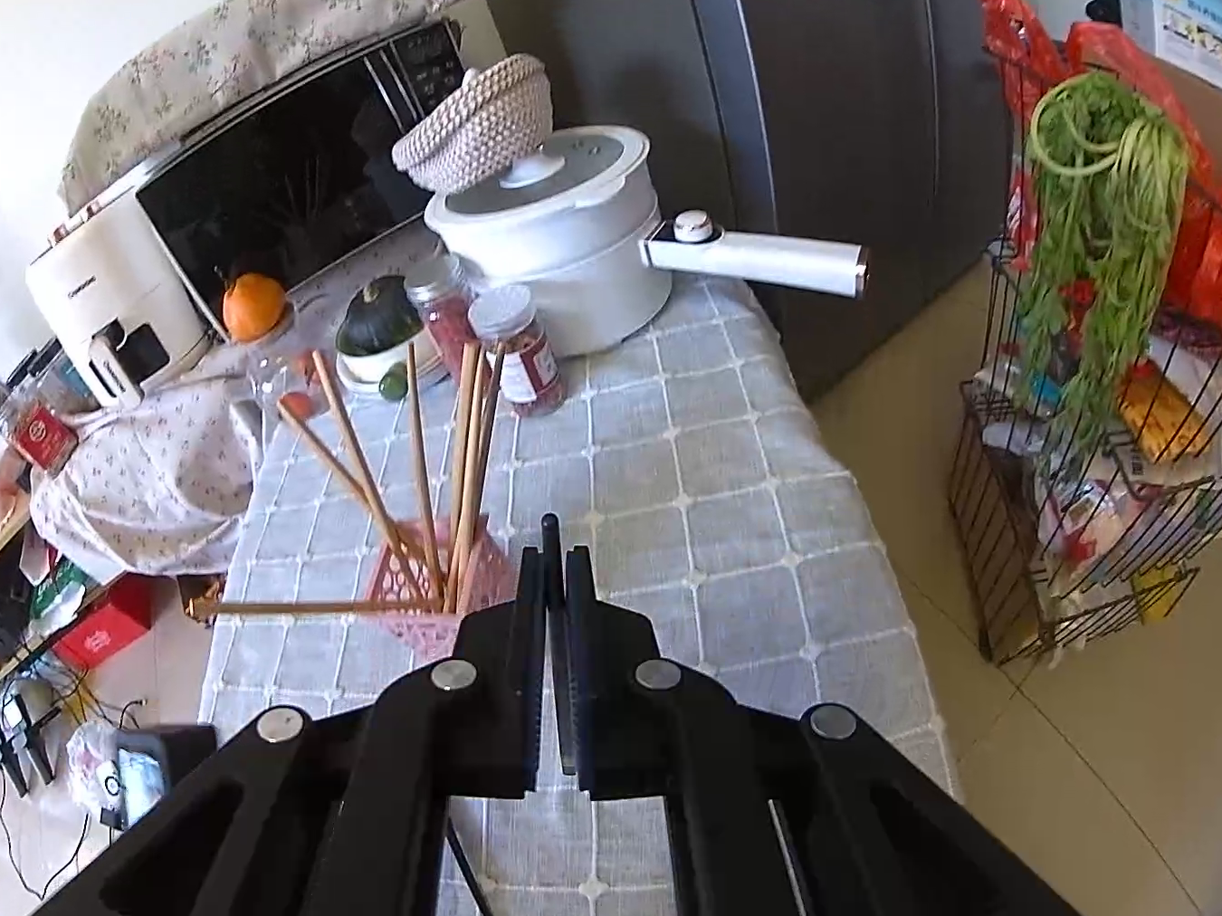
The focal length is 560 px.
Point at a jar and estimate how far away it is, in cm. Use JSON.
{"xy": [502, 314], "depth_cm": 46.9}
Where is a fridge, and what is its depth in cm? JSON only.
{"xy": [769, 4], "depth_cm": 40.5}
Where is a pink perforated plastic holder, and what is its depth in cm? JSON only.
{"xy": [487, 580], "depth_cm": 33.9}
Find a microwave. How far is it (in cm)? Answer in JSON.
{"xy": [276, 187], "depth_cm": 58.5}
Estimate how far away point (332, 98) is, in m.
0.553
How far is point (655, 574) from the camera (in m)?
0.388
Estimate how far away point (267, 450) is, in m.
0.649
